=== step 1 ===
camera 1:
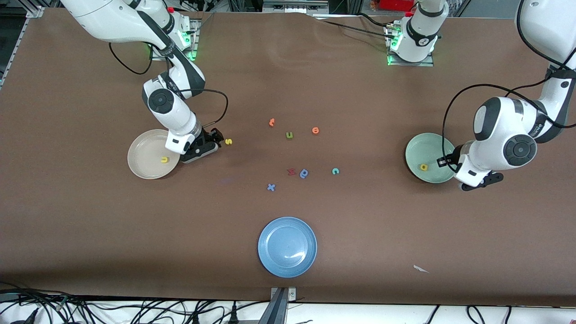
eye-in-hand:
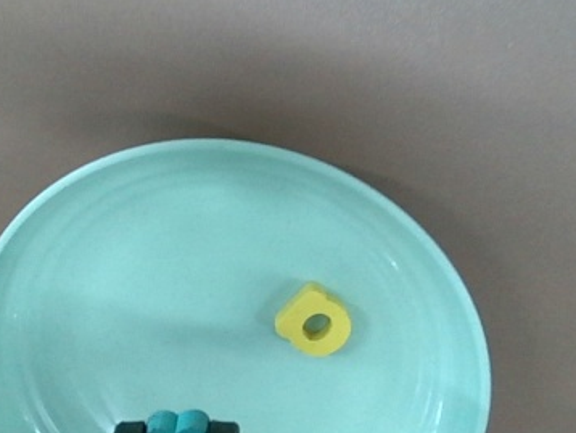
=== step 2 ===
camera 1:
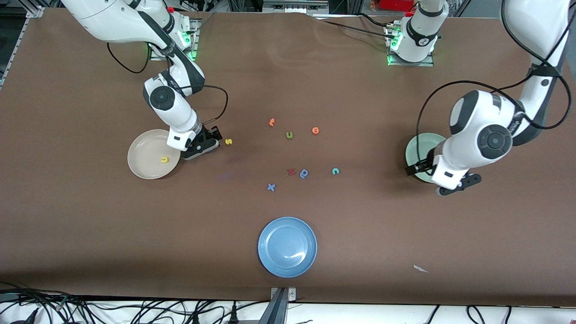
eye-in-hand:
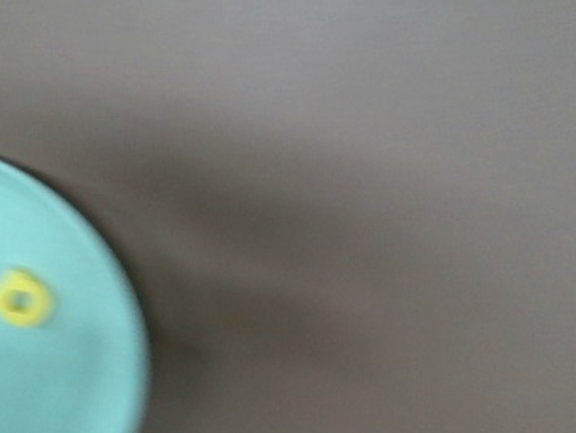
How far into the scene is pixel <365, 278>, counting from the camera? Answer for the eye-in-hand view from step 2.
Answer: ~11.7 in
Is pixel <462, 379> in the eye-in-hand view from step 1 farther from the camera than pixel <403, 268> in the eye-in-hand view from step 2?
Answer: No
